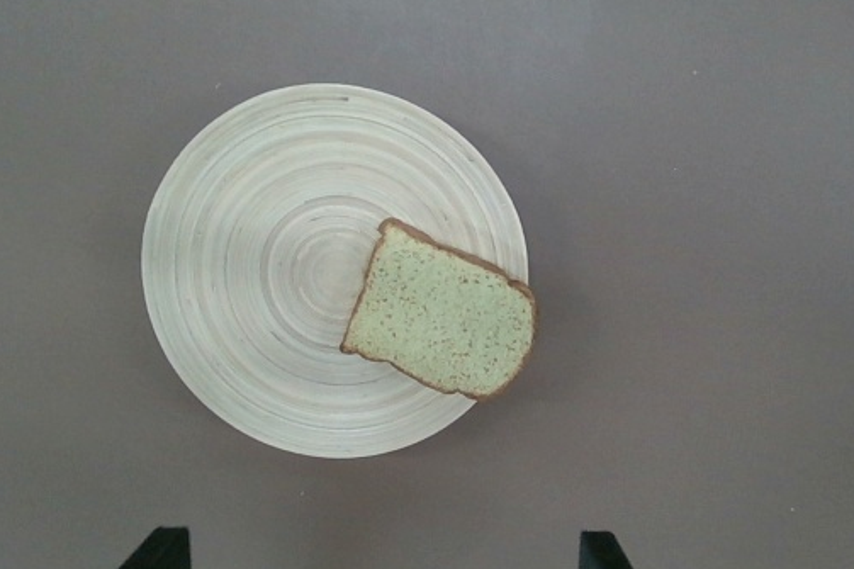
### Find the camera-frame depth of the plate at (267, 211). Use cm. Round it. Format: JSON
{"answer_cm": 52}

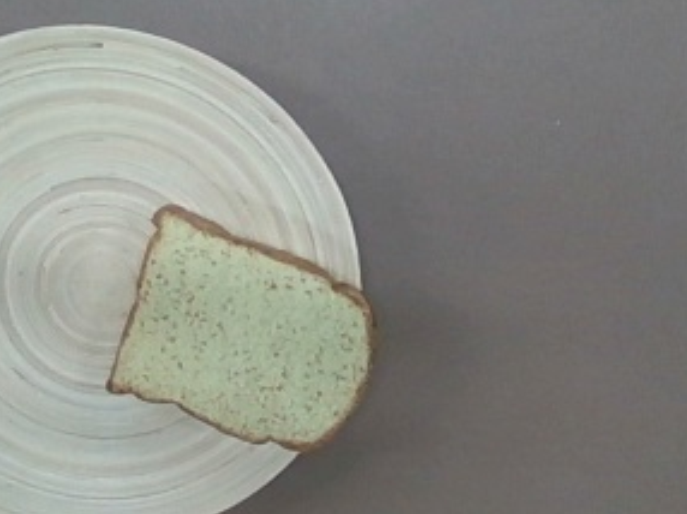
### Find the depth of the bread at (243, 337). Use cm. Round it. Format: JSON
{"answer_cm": 53}

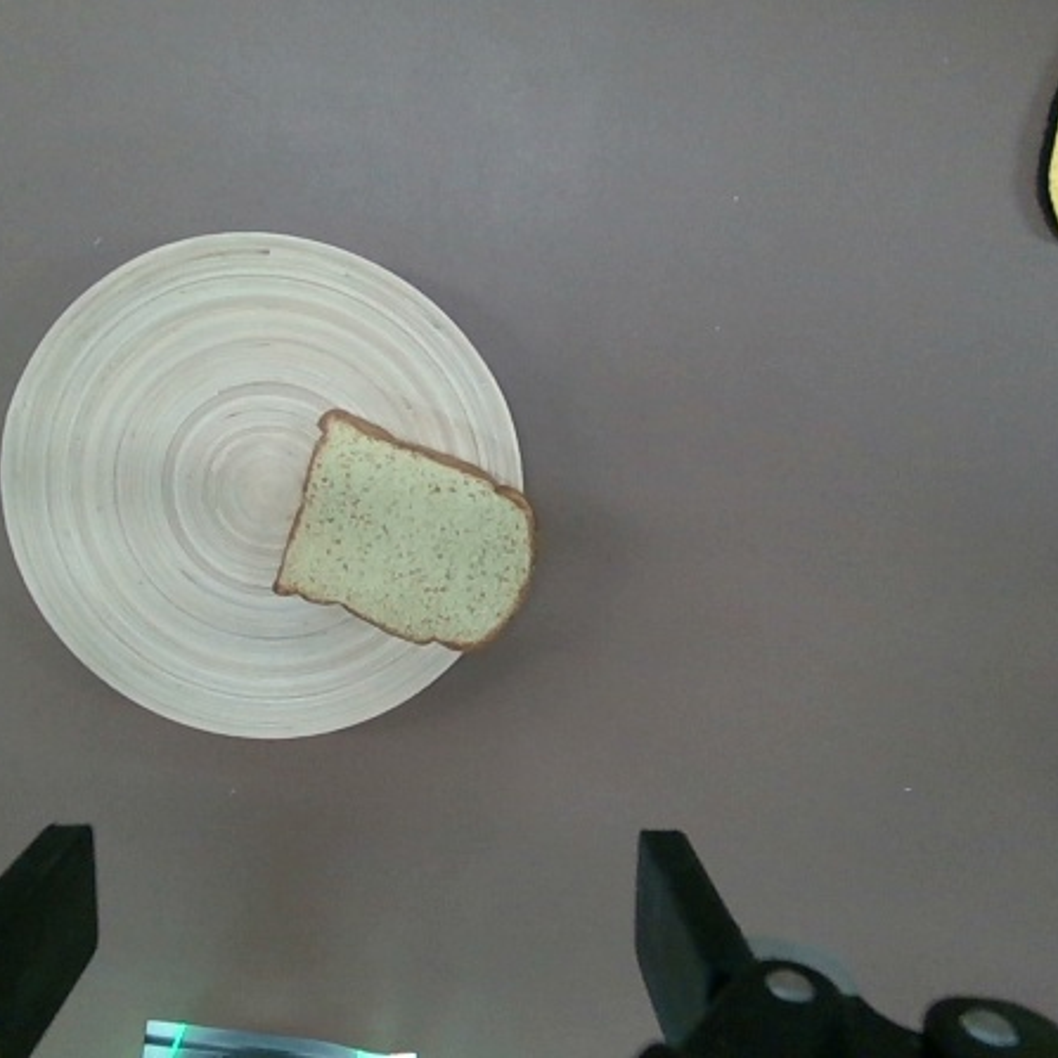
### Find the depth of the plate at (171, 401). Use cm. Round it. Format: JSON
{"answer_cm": 54}

